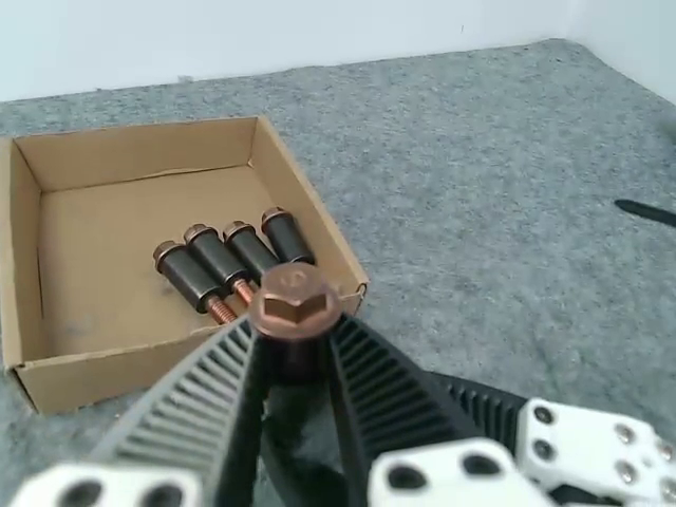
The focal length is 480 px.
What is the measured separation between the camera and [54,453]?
0.597 feet

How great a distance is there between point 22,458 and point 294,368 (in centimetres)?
13.8

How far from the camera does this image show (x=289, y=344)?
0.11 m

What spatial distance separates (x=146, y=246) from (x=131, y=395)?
90mm

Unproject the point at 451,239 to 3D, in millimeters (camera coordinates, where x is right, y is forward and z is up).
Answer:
(74, 308, 11)

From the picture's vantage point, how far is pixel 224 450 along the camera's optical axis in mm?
81

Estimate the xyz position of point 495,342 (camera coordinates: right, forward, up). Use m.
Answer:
(0.085, 0.255, -0.046)

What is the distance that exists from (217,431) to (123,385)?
12.8cm

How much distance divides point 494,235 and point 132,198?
0.757 feet

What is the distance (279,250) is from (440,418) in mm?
189

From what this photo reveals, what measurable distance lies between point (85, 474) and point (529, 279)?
0.889 ft

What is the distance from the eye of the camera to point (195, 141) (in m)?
0.30

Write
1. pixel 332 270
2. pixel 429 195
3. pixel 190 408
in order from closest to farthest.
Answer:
pixel 190 408 < pixel 332 270 < pixel 429 195

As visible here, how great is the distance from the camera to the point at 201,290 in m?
0.23

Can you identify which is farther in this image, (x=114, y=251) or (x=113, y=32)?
(x=113, y=32)

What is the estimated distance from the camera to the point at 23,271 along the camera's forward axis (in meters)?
0.21

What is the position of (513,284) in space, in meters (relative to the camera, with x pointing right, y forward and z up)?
(0.106, 0.287, -0.017)

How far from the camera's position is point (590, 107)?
492mm

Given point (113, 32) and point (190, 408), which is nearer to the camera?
point (190, 408)

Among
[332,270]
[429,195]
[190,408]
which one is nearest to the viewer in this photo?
[190,408]

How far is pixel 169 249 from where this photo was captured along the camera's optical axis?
241 mm

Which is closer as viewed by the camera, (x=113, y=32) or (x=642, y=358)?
(x=642, y=358)

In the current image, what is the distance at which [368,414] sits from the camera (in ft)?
0.28
